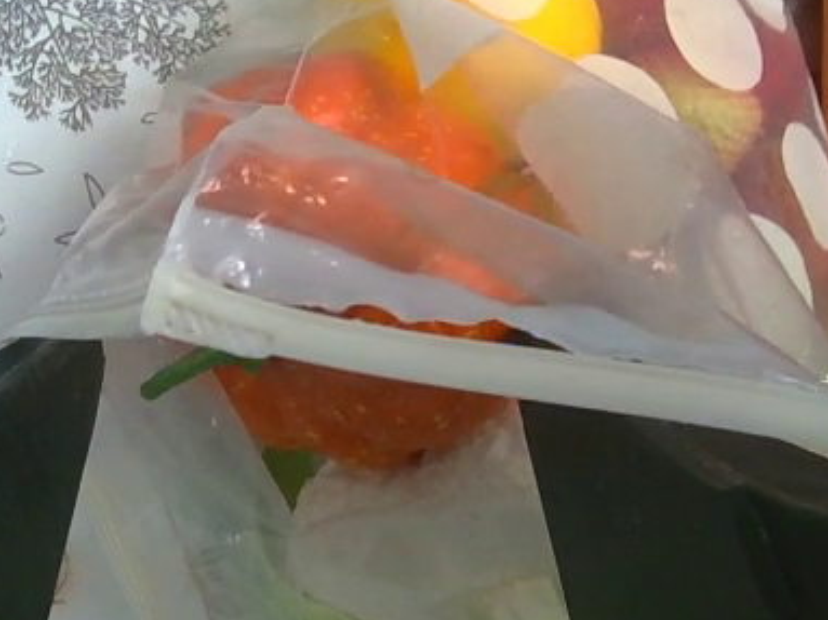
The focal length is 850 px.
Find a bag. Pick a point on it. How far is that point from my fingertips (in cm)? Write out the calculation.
Where the fingertips would meet: at (306, 337), depth: about 14.9 cm
Bag: at (511, 156), depth: about 14.3 cm
Ahead = object depth - fingertip depth = 14.3 - 14.9 = -0.6 cm
Right of the fingertips: about 3.5 cm
Down from the fingertips: about -3.1 cm
Distance = sqrt(ahead^2 + right^2 + down^2) = sqrt((-0.6)^2 + 3.5^2 + (-3.1)^2) = 4.7 cm
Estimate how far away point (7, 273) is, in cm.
18.8
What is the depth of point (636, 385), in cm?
9.4
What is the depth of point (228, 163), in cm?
11.2
